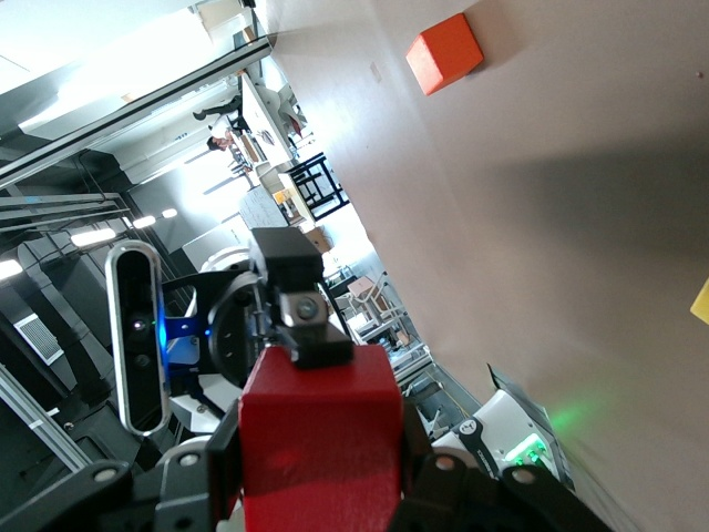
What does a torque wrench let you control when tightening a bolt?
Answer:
How much torque is applied
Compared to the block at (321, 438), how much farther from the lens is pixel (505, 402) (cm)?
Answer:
72.5 cm.
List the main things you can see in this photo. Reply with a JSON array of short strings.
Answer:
["red block", "orange block", "yellow object at the edge", "black gripper", "silver-rimmed camera", "white device with green lights", "table surface", "ceiling lights", "person in the background"]
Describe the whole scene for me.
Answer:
This is a tilted view from a robot's gripper, with a red block close up between black gripper parts and a camera mounted beside it. An orange block and part of something yellow sit on a plain, light brownish surface, near a white device with glowing green lights. Behind them is a bright indoor workspace with ceiling lights, furniture and a person in the distance.
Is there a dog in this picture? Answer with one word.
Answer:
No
